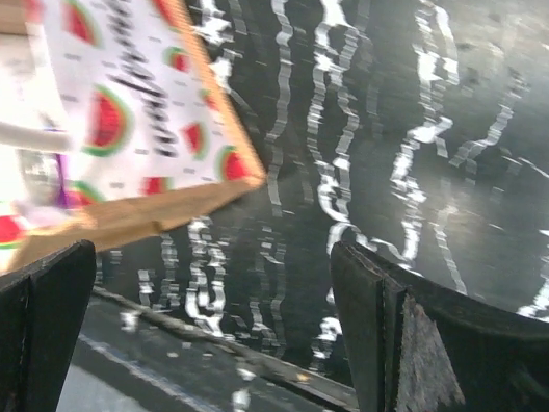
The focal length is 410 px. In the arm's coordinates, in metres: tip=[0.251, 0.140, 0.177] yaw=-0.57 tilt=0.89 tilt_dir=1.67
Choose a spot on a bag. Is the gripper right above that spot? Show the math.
Bag: at (136, 46)
Spot straight below the gripper: (362, 182)
Error right in the image ≈ -0.133 m
Error up in the image ≈ 0.088 m
Image right, in the arm's axes = (cos(yaw), sin(yaw)) = (cos(-0.57), sin(-0.57)) = (0.842, -0.540)
Image up, in the arm's axes = (-sin(yaw), cos(yaw)) = (0.540, 0.842)
Move = error right × image right + error up × image up = -0.133 × (0.842, -0.540) + 0.088 × (0.540, 0.842) = (-0.064, 0.146) m
Goal = tip + move = (0.251, 0.140) + (-0.064, 0.146) = (0.187, 0.286) m
Length of the move = √((-0.064)² + 0.146²) = 0.159 m
Lined up (within 0.02 m)? 0.159 ≥ 0.02, so no
